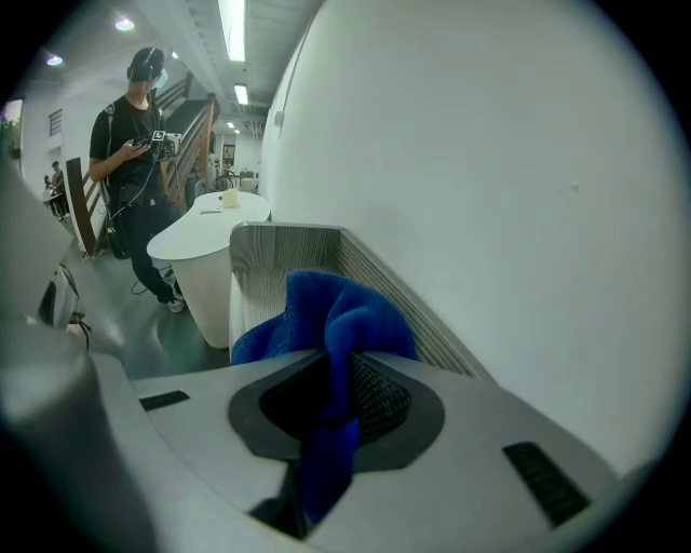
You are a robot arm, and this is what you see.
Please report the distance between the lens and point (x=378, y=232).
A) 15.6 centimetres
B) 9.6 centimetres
A)
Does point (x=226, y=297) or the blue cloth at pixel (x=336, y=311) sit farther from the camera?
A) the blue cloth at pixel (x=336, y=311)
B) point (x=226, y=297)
B)
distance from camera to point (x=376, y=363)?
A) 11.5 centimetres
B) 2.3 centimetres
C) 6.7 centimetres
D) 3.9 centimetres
C)
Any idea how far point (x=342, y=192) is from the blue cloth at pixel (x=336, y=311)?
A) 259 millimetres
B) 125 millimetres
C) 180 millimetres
C)
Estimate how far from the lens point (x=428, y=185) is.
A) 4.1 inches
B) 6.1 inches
A)
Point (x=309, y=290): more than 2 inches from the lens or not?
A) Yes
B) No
A)
